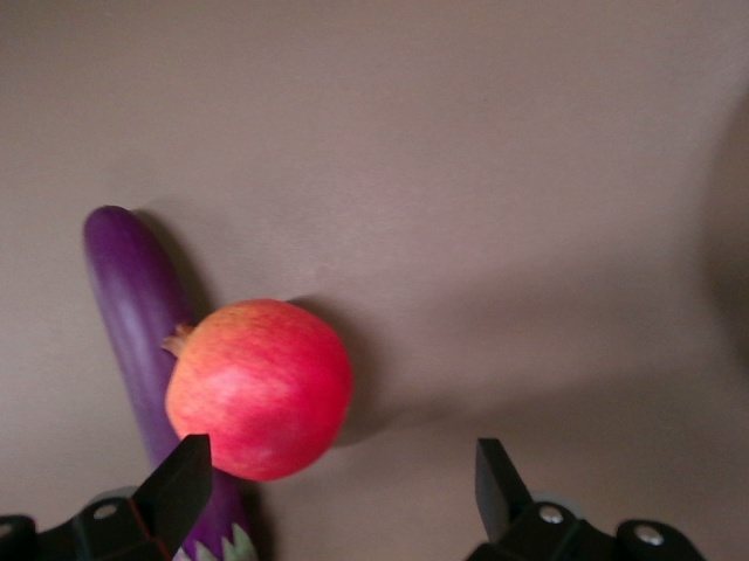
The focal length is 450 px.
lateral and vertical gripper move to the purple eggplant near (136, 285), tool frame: Left by 11 cm, then up by 5 cm
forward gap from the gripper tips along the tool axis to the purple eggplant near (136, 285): 6 cm
